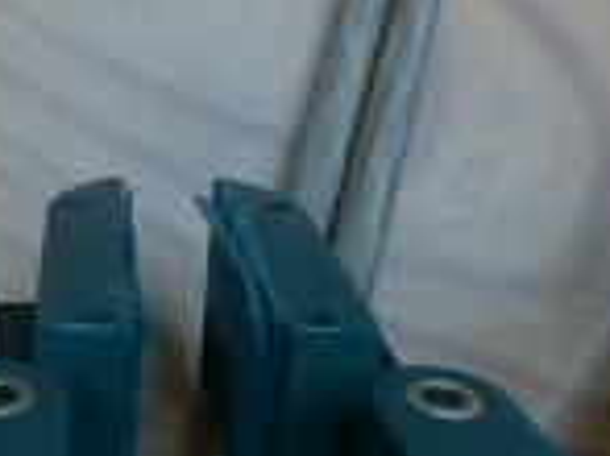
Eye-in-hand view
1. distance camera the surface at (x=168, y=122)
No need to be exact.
12 cm.
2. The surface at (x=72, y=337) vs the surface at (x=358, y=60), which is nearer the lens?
The surface at (x=72, y=337).
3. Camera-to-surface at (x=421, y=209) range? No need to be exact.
13 cm.
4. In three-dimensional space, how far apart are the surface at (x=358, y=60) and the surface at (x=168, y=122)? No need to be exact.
3 cm.
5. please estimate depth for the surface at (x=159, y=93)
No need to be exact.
13 cm.
